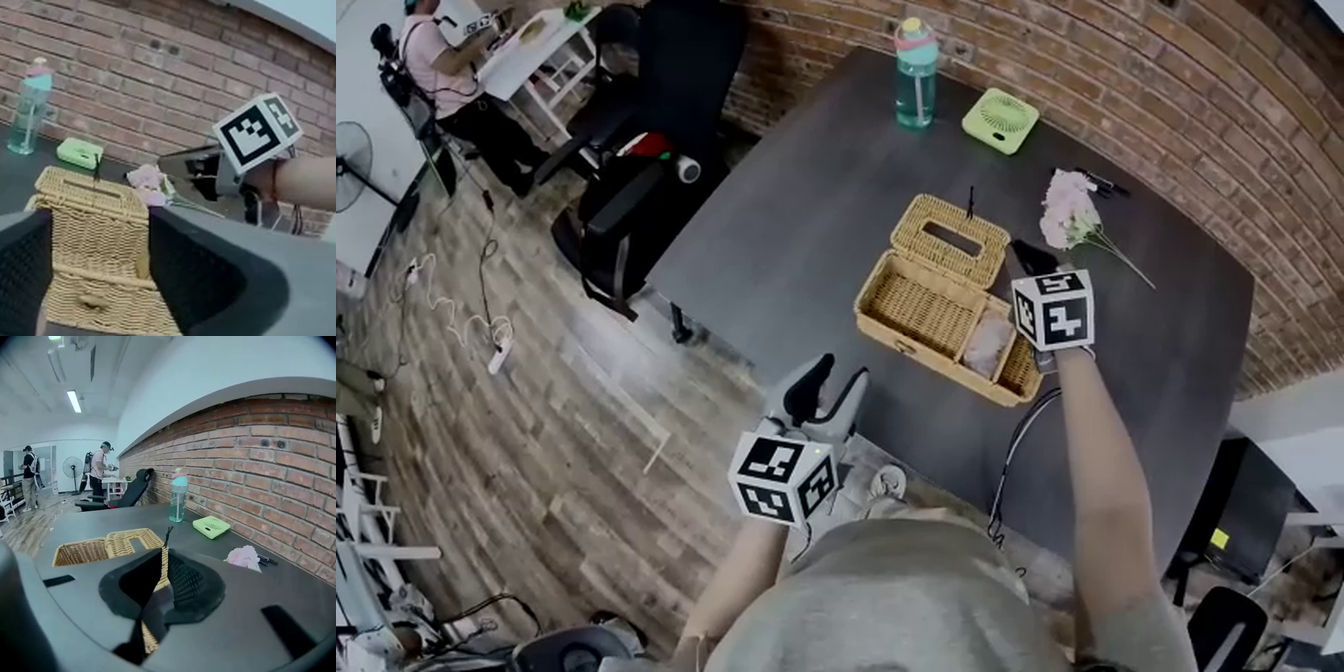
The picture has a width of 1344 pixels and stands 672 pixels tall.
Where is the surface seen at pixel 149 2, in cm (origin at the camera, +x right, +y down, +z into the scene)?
(-4.2, -58.3, 71.9)

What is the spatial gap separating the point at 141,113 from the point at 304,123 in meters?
0.726

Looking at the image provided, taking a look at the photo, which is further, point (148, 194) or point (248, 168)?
point (148, 194)

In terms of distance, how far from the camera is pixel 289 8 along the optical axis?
0.714m

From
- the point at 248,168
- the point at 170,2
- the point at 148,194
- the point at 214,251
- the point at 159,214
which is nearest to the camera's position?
the point at 214,251

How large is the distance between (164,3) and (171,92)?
33.3 cm

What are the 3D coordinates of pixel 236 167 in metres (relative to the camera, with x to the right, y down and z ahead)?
(0.080, 0.001, 0.288)

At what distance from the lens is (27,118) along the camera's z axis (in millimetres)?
571

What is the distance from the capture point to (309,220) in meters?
1.216

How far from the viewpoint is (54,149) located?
2.409ft

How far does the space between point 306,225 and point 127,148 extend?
3.219 feet

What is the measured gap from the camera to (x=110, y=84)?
79.1 cm

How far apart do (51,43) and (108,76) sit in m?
0.245

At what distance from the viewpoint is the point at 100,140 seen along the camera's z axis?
2.791 ft

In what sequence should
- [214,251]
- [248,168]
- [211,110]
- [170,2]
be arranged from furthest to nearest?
[211,110], [170,2], [248,168], [214,251]

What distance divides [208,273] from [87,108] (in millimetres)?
807

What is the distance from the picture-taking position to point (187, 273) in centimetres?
10.4

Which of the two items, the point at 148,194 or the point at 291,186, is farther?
the point at 148,194

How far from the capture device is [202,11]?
773 mm

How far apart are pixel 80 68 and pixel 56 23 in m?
0.195

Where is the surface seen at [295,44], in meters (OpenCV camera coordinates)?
(0.566, -0.475, 0.904)

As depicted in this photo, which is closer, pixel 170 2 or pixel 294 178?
pixel 294 178

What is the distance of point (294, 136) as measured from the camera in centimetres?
27.5
